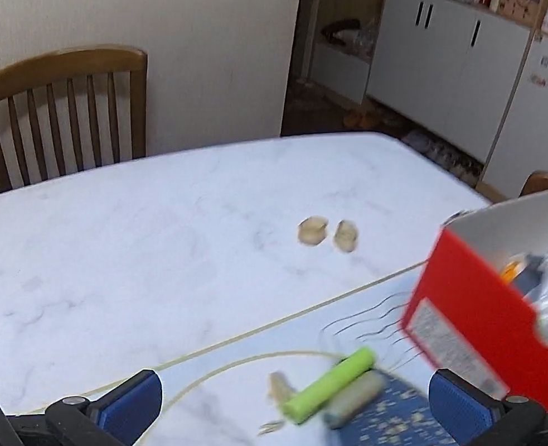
Estimate the distance between the camera and the surface at (302, 22). I need it in meters. Roughly is fine. Just the number.
3.0

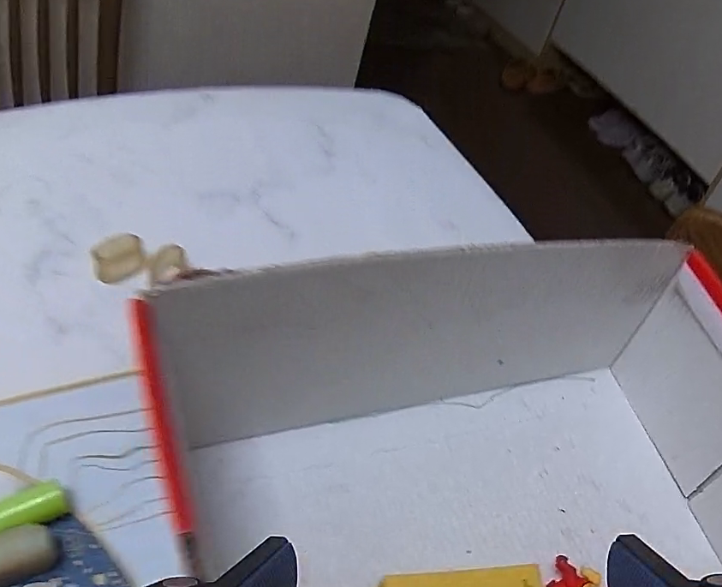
Estimate the distance between the camera and the surface at (98, 12). I need it in meters. Roughly is fine. Just the number.
1.0

